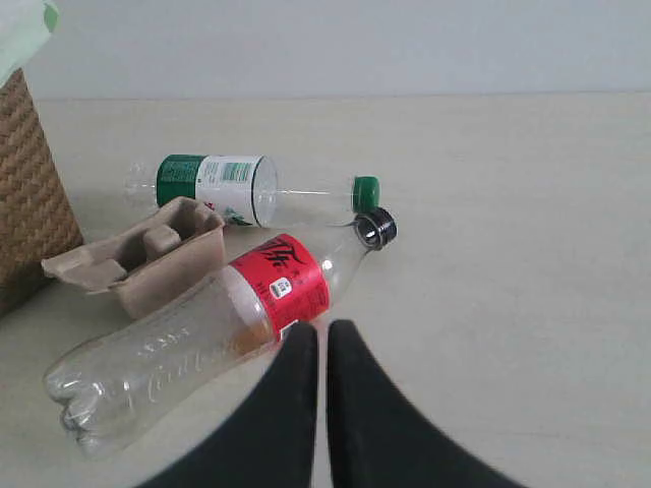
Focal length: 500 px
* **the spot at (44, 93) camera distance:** 78 cm.
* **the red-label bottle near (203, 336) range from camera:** 31 cm.
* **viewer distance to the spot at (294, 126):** 62 cm.
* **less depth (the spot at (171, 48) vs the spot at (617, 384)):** The spot at (617, 384).
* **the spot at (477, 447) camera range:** 28 cm.
